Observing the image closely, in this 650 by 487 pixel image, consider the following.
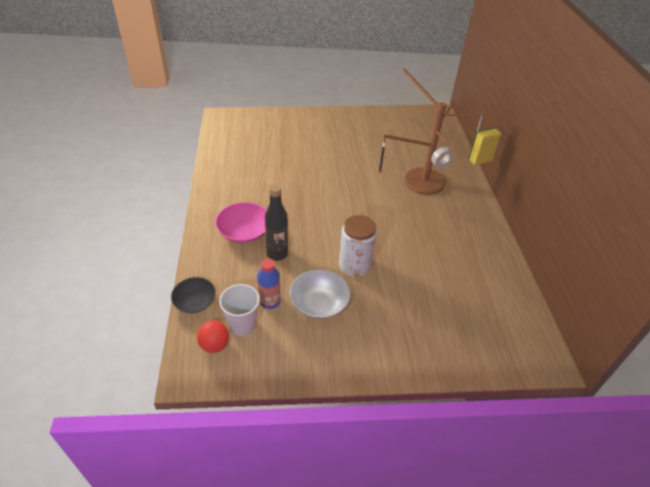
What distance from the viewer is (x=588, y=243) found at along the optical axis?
111.6cm

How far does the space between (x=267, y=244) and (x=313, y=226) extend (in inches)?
7.11

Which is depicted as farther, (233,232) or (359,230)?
(233,232)

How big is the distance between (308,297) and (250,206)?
346 millimetres

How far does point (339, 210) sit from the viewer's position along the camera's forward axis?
1.51 metres

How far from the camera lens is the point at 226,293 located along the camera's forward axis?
1162mm

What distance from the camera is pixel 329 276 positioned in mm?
1289

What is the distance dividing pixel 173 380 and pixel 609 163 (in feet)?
3.32

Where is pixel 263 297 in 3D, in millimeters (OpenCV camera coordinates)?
(-148, 129, 1217)

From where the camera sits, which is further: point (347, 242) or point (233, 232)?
point (233, 232)

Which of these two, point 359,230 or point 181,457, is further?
point 359,230

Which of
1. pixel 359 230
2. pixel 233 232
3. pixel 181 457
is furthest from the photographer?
pixel 233 232

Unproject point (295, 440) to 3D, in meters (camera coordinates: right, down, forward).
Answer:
(-0.039, 0.258, 0.672)

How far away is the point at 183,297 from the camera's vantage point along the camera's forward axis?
4.118 ft

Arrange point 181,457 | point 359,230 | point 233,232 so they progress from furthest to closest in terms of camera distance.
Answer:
point 233,232
point 359,230
point 181,457

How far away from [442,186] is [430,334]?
54.4 cm

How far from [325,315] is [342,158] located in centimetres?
64.4

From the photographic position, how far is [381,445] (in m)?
0.70

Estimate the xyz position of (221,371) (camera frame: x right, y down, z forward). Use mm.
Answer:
(-229, 284, 1126)

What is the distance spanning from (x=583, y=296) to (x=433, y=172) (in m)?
0.64

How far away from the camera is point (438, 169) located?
1.66 metres

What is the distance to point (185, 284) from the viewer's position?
4.155 ft

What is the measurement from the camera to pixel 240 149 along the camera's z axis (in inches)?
66.92
